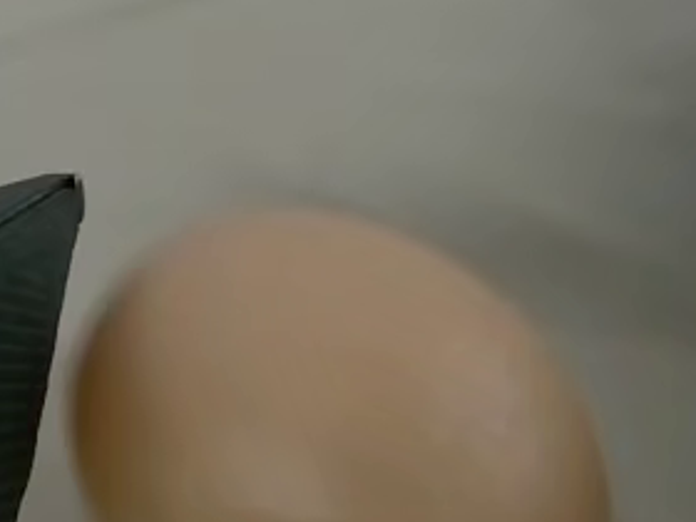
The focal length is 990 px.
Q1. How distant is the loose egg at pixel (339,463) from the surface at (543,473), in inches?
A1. 0.7

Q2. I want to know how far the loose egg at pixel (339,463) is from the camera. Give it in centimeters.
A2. 8.0

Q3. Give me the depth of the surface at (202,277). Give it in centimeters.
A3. 9.3

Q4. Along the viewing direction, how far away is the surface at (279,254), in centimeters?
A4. 9.4

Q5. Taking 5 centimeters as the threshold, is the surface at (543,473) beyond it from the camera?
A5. yes

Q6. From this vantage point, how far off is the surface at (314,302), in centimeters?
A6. 8.9

